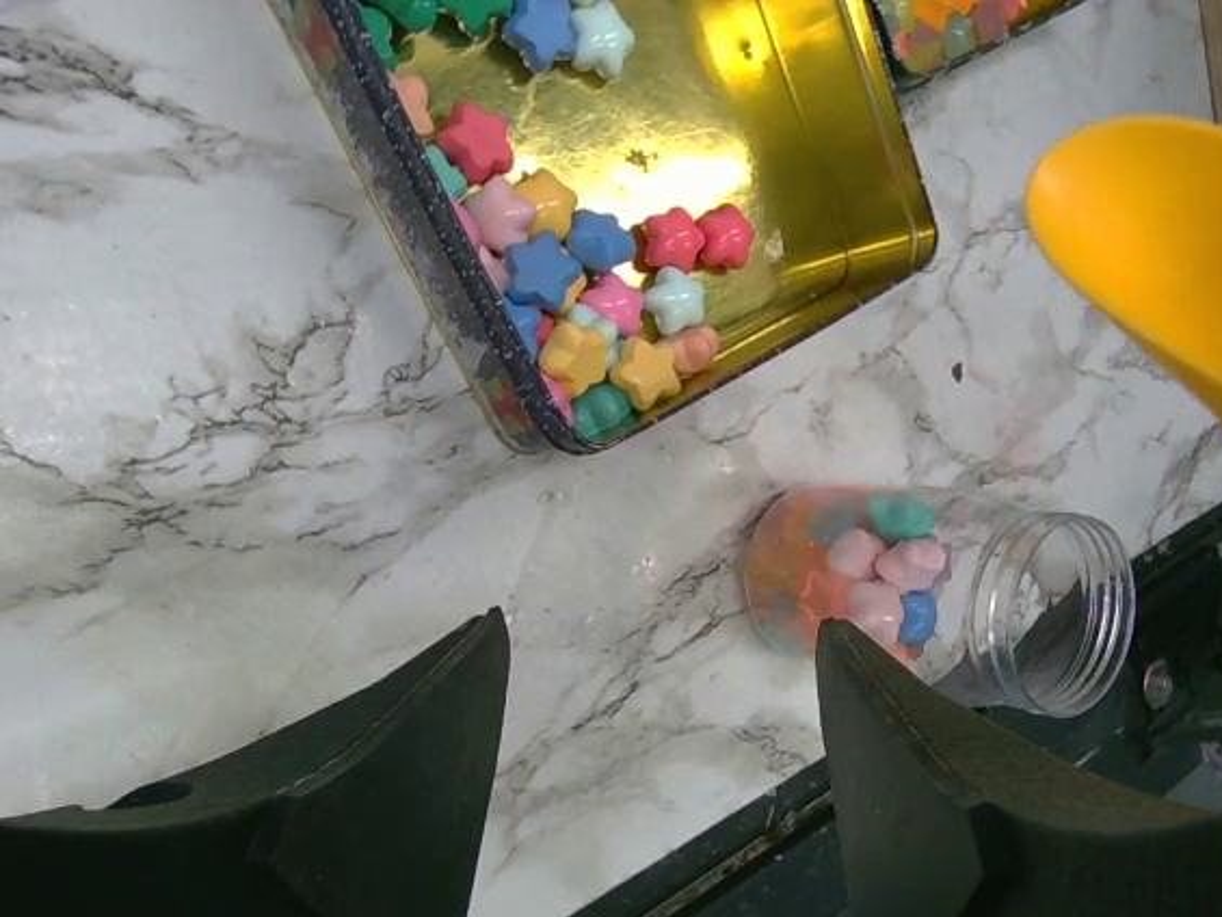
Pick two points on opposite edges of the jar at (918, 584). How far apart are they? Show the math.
True size: about 13.3 cm
Edge pixels: (751, 545), (1130, 634)
Size in the image = sqrt((1130 - 751)^2 + (634 - 545)^2) = 389 px
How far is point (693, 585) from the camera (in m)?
0.330
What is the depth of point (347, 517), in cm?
26.1
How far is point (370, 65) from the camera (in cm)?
20.8
